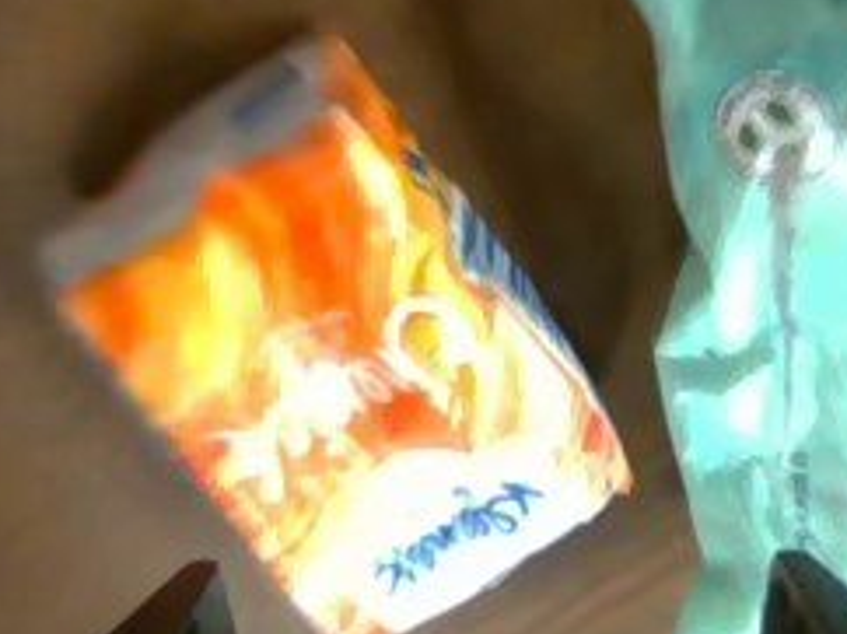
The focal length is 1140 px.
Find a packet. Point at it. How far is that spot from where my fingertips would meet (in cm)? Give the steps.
Where the fingertips would meet: pixel (491, 617), depth ~ 9.5 cm
Packet: pixel (299, 299), depth ~ 14.1 cm
Forward = object depth - fingertip depth = 14.1 - 9.5 = 4.6 cm
Right of the fingertips ~ -2.4 cm
Down from the fingertips ~ -2.3 cm
Total distance = sqrt(forward**2 + right**2 + down**2) = sqrt(4.6**2 + (-2.4)**2 + (-2.3)**2) = 5.7 cm
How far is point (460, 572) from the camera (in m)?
0.160
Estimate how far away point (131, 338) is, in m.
0.141
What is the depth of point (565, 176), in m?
0.167
